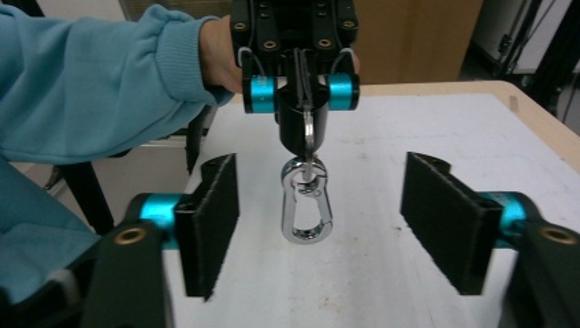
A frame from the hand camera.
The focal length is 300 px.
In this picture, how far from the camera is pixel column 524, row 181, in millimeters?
The depth is 370 mm.
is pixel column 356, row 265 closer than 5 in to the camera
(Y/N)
N
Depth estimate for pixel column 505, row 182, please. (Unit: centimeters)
The depth is 37.1 cm.
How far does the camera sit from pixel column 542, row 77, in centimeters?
Its depth is about 116.0 cm.
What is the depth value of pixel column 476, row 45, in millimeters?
Pixel column 476, row 45 sits about 2129 mm away.
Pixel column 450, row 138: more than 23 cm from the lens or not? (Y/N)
Y
